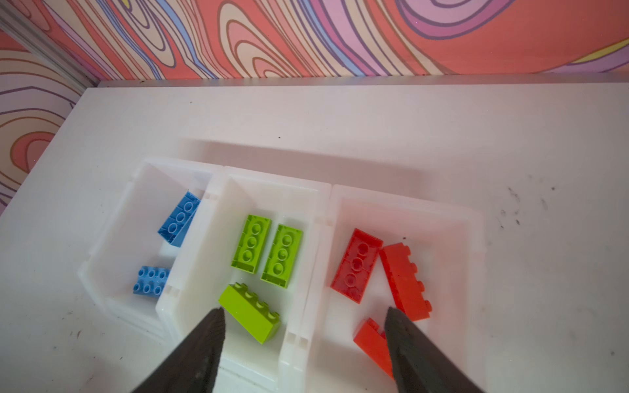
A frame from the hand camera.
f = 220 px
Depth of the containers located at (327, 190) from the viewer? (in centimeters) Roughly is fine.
21 centimeters
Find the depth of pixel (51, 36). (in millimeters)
462 millimeters
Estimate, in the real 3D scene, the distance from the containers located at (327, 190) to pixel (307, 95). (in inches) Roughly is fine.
9 inches
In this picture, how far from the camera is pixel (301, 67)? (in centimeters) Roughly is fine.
39 centimeters
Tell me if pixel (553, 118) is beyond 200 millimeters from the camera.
Yes
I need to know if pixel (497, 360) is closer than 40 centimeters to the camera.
Yes
